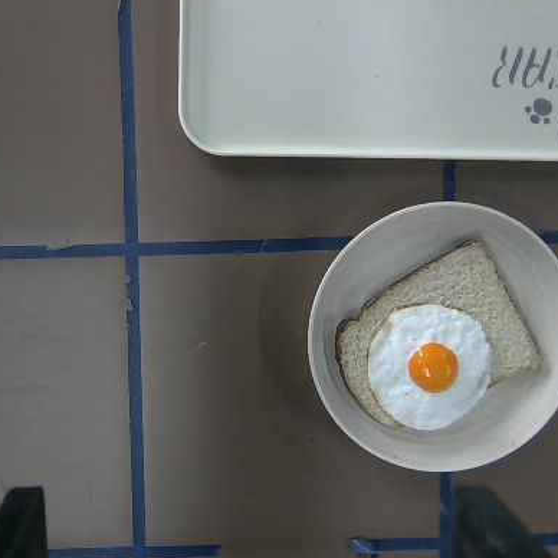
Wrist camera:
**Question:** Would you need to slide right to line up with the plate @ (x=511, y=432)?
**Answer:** yes

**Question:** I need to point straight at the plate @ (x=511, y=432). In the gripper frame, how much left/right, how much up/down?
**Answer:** Go 22.2 centimetres to the right and 10.4 centimetres down.

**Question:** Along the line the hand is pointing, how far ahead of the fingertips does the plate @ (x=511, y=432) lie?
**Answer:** Looks like 32.5 centimetres.

